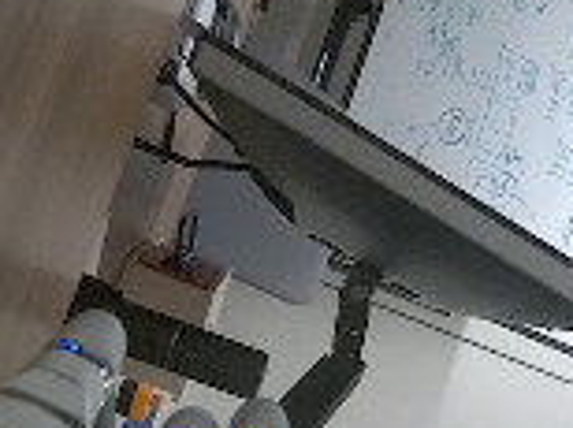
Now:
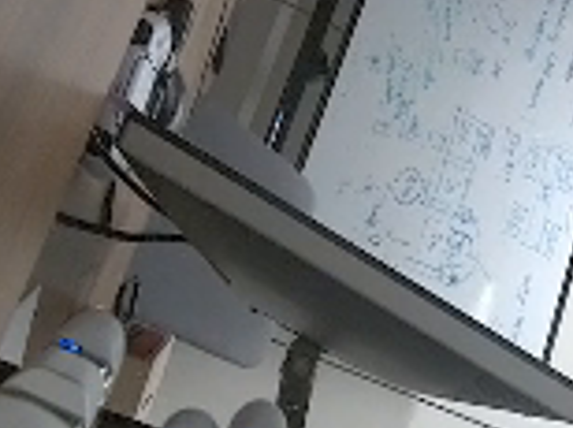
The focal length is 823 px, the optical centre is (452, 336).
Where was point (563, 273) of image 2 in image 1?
out of view
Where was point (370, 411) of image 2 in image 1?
[417, 351]
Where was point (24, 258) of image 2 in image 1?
[107, 180]
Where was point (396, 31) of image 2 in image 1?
out of view
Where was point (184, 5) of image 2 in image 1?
out of view
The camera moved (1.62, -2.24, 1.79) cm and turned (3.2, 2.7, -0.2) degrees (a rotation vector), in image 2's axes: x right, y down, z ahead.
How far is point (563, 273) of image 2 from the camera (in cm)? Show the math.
Same point in image 1: out of view, so can't triangulate
Depth by eye ≈ 213.8 cm
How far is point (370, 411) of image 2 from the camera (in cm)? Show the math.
Same point in image 1: (417, 351)
Lens distortion: small, but non-square pixels can throw off triangulation
Depth by eye ≈ 224.1 cm
